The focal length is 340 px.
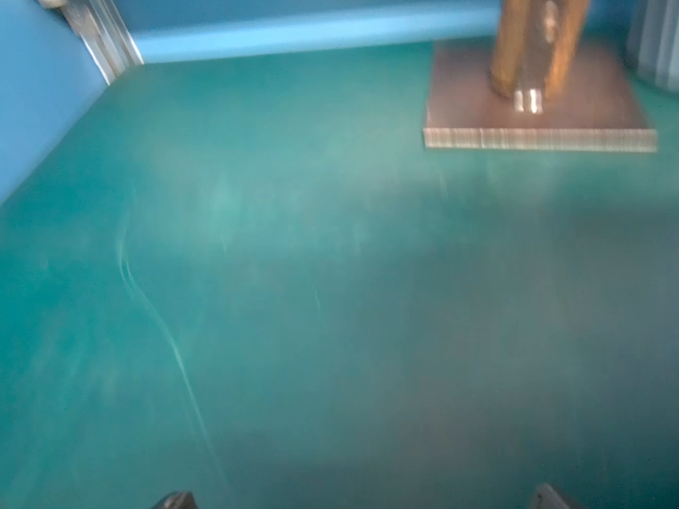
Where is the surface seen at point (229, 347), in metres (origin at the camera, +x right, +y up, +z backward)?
(-0.051, -0.042, -0.164)

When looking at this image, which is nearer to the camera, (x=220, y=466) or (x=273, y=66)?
(x=220, y=466)

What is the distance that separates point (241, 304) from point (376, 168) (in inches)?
4.55

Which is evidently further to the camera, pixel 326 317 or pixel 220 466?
pixel 326 317

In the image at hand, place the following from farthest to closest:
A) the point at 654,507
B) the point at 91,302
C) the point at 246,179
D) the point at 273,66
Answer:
the point at 273,66, the point at 246,179, the point at 91,302, the point at 654,507

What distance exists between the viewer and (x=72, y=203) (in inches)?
10.35

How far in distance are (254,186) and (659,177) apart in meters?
0.241

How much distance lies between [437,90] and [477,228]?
135mm

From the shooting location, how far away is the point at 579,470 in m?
0.108

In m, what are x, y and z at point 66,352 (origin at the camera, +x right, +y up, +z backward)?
(-0.138, -0.047, -0.183)

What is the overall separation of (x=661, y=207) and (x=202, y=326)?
0.244 meters

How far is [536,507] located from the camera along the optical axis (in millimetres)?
84

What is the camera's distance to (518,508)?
0.104 metres

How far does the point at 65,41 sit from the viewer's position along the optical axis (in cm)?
37.3

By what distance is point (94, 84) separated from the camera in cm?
39.1

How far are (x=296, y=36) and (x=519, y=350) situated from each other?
36.6 centimetres

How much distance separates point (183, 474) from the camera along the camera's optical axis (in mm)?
132

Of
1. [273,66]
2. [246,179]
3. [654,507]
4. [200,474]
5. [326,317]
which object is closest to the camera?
[654,507]

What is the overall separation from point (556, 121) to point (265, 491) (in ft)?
0.813

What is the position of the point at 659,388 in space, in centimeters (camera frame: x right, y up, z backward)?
(12.3, -4.8, -11.9)

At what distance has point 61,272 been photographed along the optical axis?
0.722 feet

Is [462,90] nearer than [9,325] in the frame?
No

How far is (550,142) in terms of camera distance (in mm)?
212
